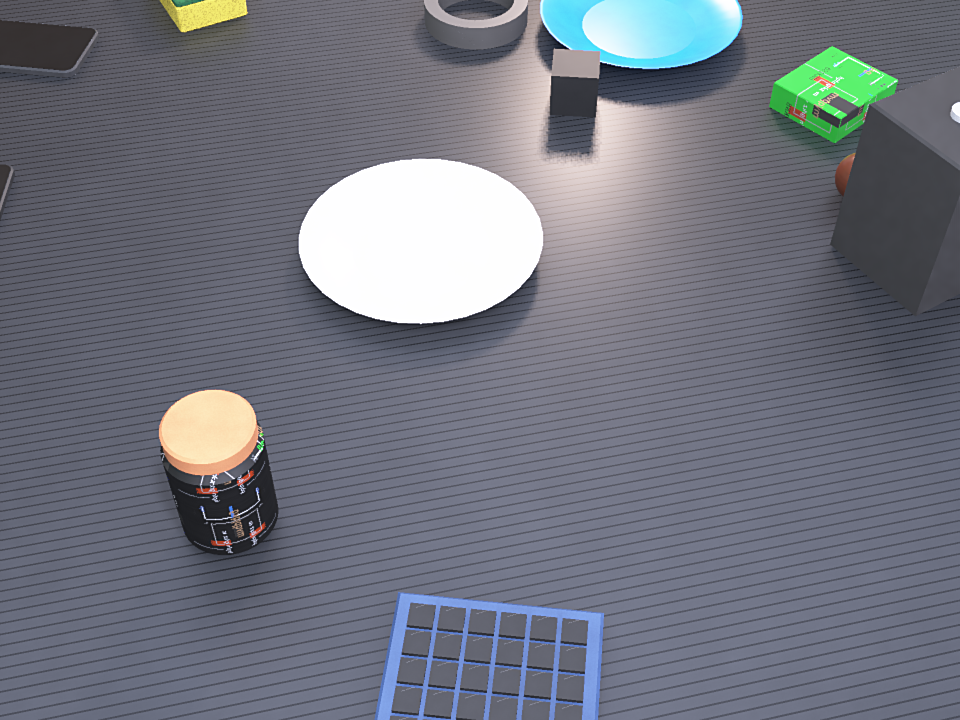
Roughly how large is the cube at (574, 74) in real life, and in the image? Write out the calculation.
Real size ≈ 5.8 cm
Edge pixels: (573, 115), (576, 50)
Size in the image = √((576 - 573)² + (115 - 50)²) = 65 px
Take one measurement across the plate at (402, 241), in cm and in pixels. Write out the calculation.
Real size ≈ 19.5 cm
Edge pixels: (299, 241), (541, 241)
Size in the image = 541 - 299 = 242 px
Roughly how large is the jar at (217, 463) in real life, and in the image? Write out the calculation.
Real size ≈ 11.0 cm
Edge pixels: (196, 393), (244, 550)
Size in the image = √((244 - 196)² + (550 - 393)²) = 164 px
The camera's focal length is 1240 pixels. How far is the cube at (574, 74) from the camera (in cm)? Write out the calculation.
Depth = focal length · real size / size in the image = 1240 · 5.8 / 65 = 110.6 cm
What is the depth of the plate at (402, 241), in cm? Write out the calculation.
Depth = focal length · real size / size in the image = 1240 · 19.5 / 242 = 99.9 cm
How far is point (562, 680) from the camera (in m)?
0.738
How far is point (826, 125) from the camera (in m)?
1.106
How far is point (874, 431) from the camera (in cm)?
88.8
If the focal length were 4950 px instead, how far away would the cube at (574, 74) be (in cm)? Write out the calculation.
Depth = focal length · real size / size in the image = 4950 · 5.8 / 65 = 441.7 cm
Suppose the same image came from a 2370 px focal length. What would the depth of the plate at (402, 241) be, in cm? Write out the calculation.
Depth = focal length · real size / size in the image = 2370 · 19.5 / 242 = 191.0 cm
